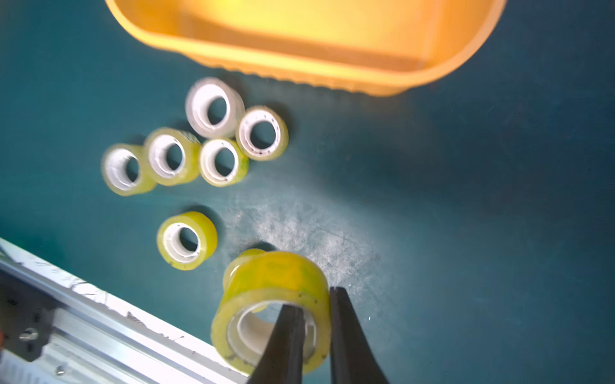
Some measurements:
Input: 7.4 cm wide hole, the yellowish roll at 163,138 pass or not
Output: Yes
